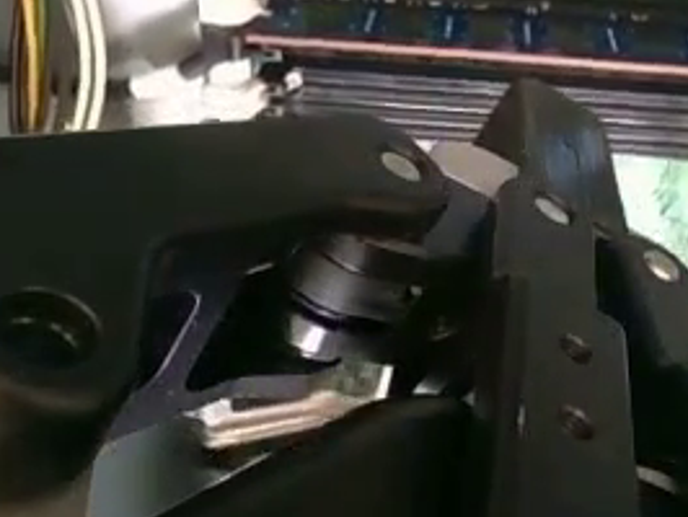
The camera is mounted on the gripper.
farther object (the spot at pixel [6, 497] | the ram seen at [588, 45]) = ram seen at [588, 45]
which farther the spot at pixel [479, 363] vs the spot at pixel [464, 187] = spot at pixel [464, 187]
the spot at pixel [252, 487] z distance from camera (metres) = 0.076
